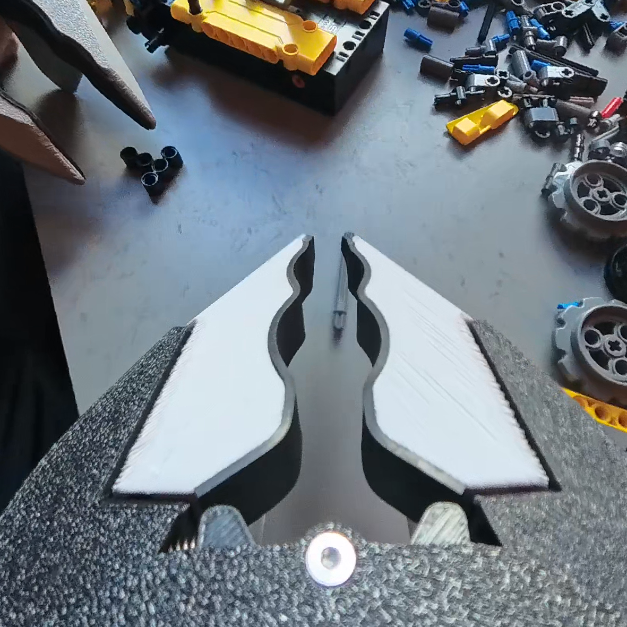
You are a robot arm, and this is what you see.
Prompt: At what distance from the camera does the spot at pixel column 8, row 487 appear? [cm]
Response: 23.2 centimetres, roughly.

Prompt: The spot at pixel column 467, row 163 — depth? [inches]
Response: Close to 7.6 inches.

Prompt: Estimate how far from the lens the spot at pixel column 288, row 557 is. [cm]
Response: The camera is 5.4 centimetres from the spot at pixel column 288, row 557.

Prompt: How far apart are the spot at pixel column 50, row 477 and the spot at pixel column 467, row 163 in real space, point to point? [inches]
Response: Close to 7.6 inches.

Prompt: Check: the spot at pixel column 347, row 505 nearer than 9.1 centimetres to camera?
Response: No

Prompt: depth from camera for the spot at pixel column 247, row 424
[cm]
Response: 7.5 centimetres, roughly.

